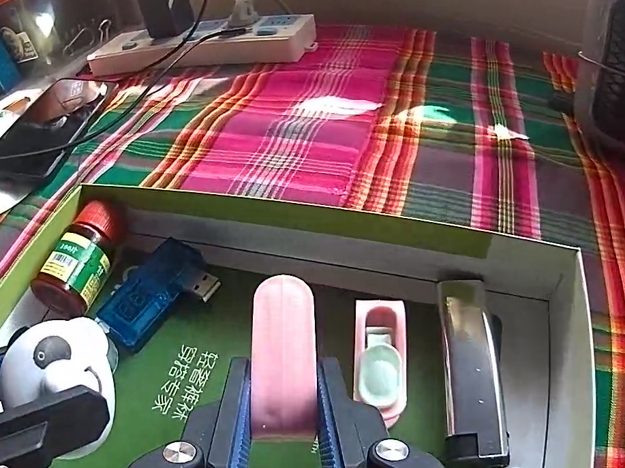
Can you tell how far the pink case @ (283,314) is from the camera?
11.8 centimeters

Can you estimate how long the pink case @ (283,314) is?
4.7 centimeters

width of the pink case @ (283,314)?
1.7 centimeters

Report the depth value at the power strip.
33.2 centimeters

